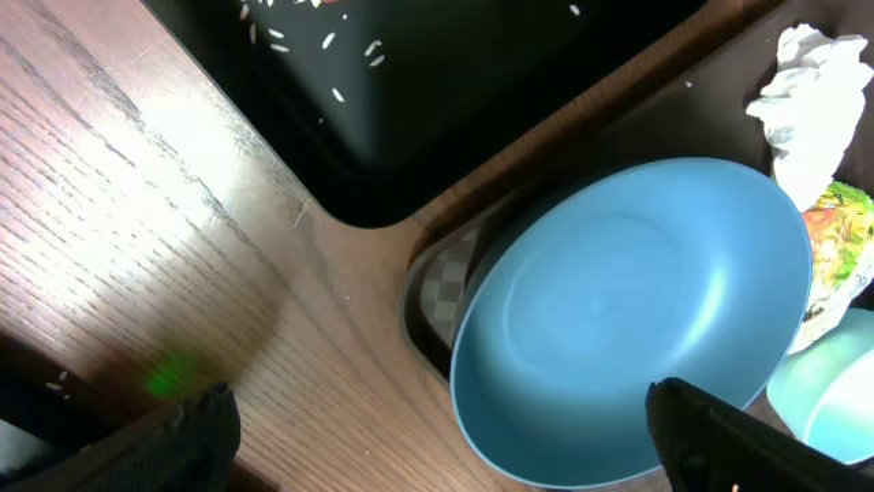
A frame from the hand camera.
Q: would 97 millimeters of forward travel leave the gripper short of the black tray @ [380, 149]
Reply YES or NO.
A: YES
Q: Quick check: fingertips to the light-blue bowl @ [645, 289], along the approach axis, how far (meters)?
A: 0.161 meters
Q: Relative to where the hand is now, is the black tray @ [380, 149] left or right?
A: left
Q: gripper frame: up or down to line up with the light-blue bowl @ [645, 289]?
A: down
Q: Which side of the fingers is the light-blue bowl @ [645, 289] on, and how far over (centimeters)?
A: 12.5 centimeters to the right
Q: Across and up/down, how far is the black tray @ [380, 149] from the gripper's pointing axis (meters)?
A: 0.028 meters to the left, then 0.022 meters up
